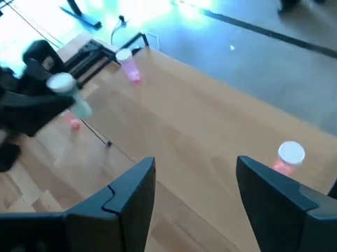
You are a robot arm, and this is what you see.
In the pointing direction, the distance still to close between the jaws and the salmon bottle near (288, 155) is 12.3 centimeters.
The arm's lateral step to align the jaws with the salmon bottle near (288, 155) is 10.9 centimeters to the right.
